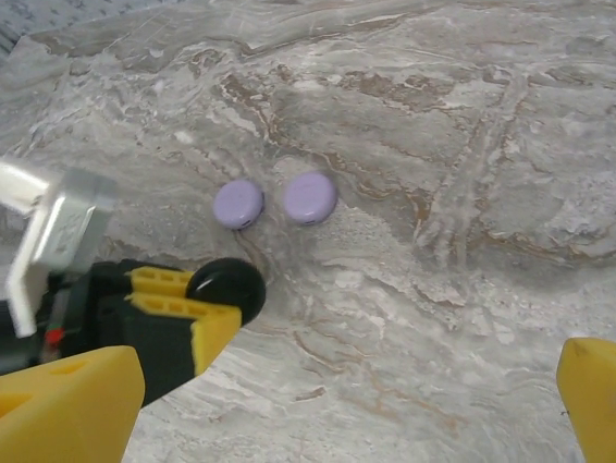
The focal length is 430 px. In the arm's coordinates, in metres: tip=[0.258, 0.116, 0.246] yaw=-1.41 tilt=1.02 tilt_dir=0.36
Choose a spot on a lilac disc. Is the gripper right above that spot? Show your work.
Lilac disc: at (311, 193)
Spot straight below the gripper: (453, 420)
Gap right in the image: about -0.099 m
Gap up in the image: about 0.182 m
Image right, in the arm's axes = (cos(yaw), sin(yaw)) = (cos(-1.41), sin(-1.41)) = (0.160, -0.987)
Image up, in the arm's axes = (-sin(yaw), cos(yaw)) = (0.987, 0.160)
Move = gap right * image right + gap up * image up = -0.099 * (0.160, -0.987) + 0.182 * (0.987, 0.160) = (0.164, 0.127) m
New position = tip + move = (0.258, 0.116) + (0.164, 0.127) = (0.422, 0.243) m
Distance to move = sqrt(0.164^2 + 0.127^2) = 0.207 m
Lined up (within 0.02 m)? 0.207 >= 0.02, so no
